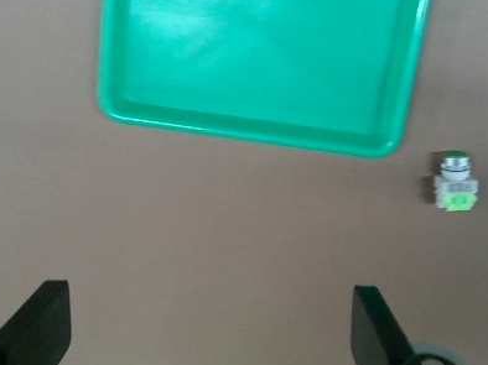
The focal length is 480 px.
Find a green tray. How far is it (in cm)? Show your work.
Pixel: (264, 17)
Opposite edges: (104, 2), (421, 38)
Apparent size = √((421 - 104)² + (38 - 2)²) = 319 px
True size ≈ 33.7 cm
Distance from the camera = focal length · true size / apparent size = 480 · 33.7 / 319 = 50.7 cm
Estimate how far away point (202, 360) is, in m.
0.64
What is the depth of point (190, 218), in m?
0.59
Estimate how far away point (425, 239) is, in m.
0.57
